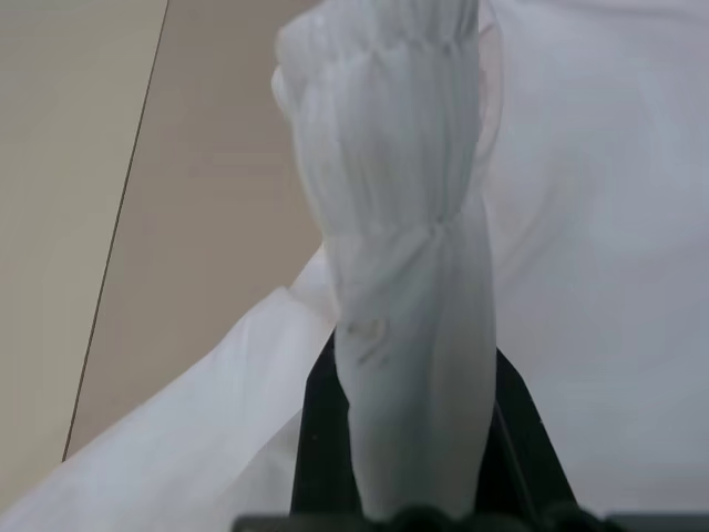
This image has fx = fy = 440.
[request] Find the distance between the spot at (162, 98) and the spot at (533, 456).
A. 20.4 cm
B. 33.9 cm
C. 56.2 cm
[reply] B
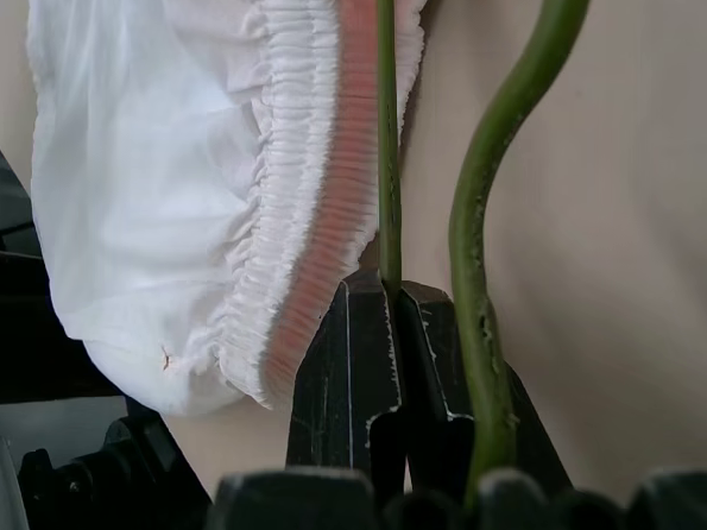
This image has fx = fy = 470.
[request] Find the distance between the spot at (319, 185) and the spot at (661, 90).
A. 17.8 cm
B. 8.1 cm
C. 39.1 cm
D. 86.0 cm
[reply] B
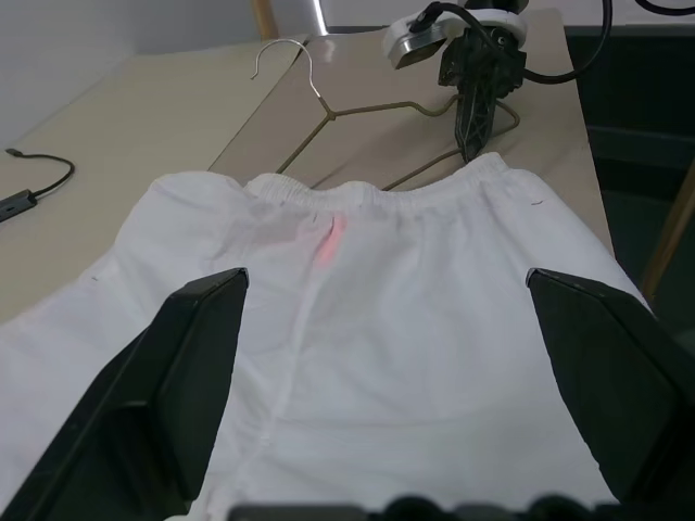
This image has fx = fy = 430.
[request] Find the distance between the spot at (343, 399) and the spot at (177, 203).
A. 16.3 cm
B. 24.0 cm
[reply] B
